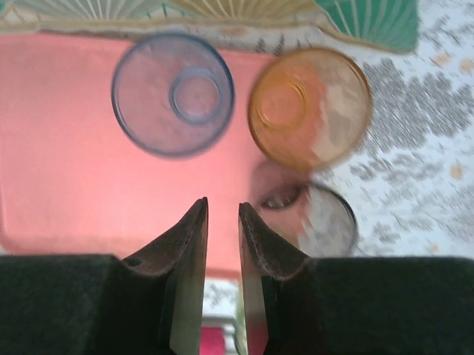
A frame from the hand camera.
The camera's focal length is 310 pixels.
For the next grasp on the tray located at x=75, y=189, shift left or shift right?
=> left
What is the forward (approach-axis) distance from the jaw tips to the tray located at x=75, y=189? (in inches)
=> ~5.4 inches
